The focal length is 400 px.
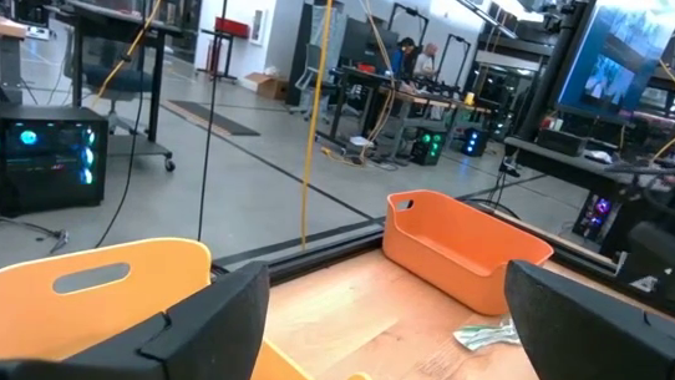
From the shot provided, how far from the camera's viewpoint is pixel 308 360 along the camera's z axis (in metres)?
0.329

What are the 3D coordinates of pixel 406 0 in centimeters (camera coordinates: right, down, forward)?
(76.2, -208.1, 447.2)

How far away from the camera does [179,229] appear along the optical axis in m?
2.041

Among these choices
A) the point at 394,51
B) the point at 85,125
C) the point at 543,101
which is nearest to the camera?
the point at 543,101

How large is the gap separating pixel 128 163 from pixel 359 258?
8.006ft

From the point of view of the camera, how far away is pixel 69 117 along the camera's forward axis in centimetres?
184.4

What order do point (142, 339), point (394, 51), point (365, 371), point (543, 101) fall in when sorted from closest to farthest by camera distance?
point (142, 339) < point (365, 371) < point (543, 101) < point (394, 51)

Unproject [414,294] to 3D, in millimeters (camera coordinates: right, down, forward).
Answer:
(91, 125, 475)

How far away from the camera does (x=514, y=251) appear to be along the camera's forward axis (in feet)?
1.805

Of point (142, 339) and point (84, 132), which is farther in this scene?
point (84, 132)

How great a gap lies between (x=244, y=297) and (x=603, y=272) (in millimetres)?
743

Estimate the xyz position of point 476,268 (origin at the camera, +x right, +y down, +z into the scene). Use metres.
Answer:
(0.204, 0.116, 0.583)

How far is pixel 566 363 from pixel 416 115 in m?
4.322

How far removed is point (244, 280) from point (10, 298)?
0.219m

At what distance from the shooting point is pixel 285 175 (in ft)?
10.367

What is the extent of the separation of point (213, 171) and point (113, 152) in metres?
0.656

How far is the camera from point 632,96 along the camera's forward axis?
125.9 cm

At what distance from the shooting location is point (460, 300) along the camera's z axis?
483 mm

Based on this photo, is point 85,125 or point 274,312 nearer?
point 274,312

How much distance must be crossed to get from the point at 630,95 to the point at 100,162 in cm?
221.8

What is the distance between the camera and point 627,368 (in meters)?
0.063

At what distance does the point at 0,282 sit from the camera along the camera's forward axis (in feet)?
0.732

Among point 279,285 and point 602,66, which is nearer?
point 279,285
